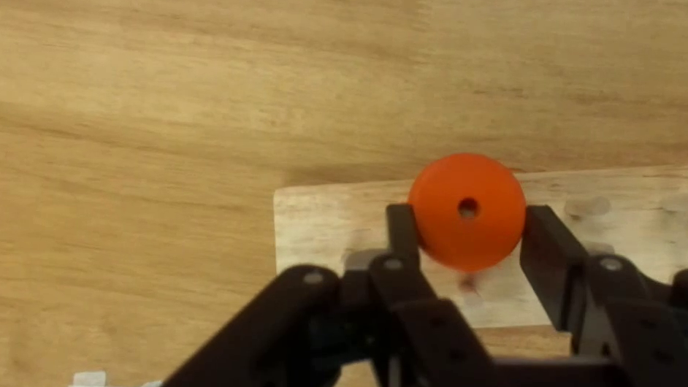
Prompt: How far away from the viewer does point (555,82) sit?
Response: Roughly 201 millimeters from the viewpoint.

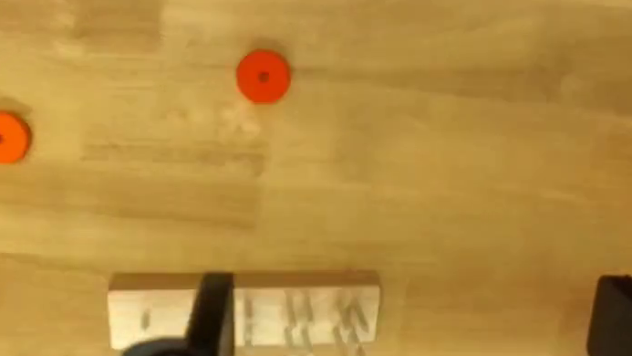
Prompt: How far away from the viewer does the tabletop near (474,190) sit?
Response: Roughly 535 millimeters from the viewpoint.

